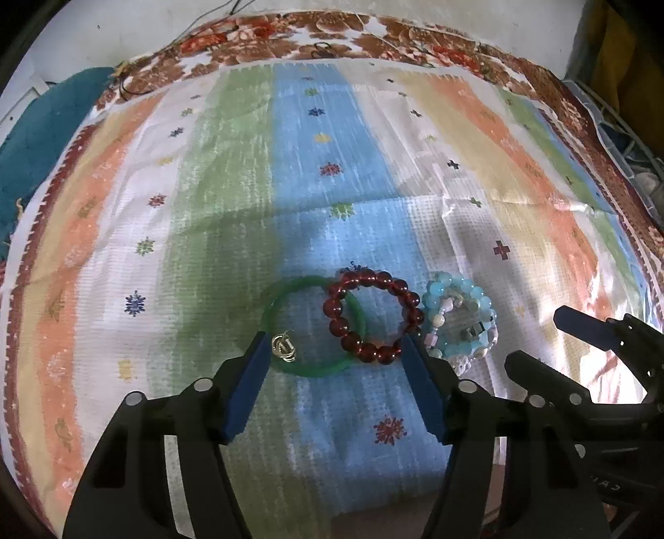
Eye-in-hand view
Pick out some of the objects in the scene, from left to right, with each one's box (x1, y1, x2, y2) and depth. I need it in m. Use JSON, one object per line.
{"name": "green bangle", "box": [261, 275, 366, 378], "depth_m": 0.172}
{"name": "dark red bead bracelet", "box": [323, 268, 425, 364], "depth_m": 0.158}
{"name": "light blue bead bracelet", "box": [423, 272, 498, 376], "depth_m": 0.185}

